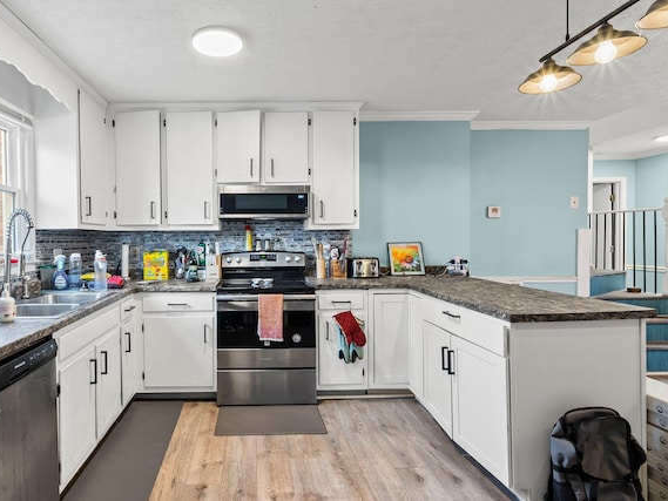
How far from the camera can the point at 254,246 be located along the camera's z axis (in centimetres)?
373

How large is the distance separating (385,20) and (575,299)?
175 centimetres

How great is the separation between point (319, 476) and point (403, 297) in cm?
144

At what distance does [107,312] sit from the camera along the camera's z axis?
2577mm

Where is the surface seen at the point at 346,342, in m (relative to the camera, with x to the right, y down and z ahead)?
(0.10, 0.69, 3.13)

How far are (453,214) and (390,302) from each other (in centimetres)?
118

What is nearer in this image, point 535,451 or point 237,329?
point 535,451

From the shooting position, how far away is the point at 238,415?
296 cm

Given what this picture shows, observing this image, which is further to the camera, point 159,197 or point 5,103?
point 159,197

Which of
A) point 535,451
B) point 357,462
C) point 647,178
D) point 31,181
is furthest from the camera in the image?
point 647,178

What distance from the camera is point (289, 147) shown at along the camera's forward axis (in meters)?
3.48

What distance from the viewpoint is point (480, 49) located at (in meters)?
2.53

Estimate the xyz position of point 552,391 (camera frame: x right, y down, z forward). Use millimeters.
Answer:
(964, 621, 1833)

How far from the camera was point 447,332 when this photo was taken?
2.44 metres

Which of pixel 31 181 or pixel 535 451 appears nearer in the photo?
pixel 535 451

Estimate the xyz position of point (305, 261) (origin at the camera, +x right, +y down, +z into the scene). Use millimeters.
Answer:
(-251, 95, 3752)

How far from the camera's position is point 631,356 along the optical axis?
1.83 metres

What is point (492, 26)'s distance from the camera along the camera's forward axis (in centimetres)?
226

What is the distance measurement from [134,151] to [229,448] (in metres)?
2.44

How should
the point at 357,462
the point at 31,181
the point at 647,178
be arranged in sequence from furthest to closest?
the point at 647,178 → the point at 31,181 → the point at 357,462

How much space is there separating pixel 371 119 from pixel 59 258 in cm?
269

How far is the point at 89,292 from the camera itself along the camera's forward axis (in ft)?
9.28

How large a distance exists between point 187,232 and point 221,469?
212 cm
